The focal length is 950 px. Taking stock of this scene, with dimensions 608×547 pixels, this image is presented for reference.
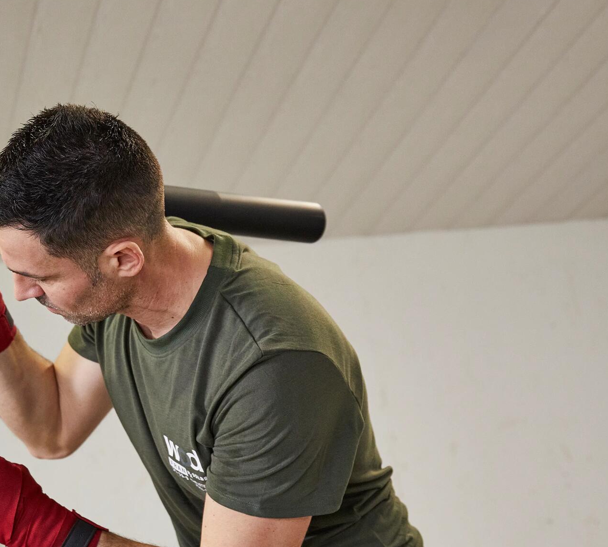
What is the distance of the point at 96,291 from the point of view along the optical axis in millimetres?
1311

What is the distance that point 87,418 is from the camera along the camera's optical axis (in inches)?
66.0

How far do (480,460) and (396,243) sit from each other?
2.68ft

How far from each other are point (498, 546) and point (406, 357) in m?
0.71

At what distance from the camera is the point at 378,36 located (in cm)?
240

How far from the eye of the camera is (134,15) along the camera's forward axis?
2.17 metres

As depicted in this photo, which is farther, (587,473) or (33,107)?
(587,473)

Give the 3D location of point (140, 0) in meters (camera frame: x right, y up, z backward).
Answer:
(-0.36, 0.60, -2.13)

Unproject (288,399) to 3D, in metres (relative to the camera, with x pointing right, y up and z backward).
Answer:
(-0.02, -0.17, -1.26)

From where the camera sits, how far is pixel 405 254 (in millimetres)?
3435

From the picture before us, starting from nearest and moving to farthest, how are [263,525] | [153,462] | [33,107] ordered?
[263,525], [153,462], [33,107]

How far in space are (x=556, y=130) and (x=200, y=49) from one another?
122 cm

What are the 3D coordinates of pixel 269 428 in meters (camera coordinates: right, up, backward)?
(-0.05, -0.20, -1.25)

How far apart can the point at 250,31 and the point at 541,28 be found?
77 cm

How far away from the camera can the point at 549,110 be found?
2860mm

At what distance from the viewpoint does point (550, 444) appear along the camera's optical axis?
3387mm

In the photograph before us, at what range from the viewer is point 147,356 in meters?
1.40

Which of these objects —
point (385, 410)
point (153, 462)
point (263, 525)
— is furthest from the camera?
point (385, 410)

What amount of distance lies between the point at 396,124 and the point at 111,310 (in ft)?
5.29

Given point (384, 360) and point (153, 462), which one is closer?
point (153, 462)

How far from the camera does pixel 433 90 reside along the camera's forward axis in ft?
8.71

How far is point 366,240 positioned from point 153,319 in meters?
2.08

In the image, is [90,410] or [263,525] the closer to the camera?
[263,525]
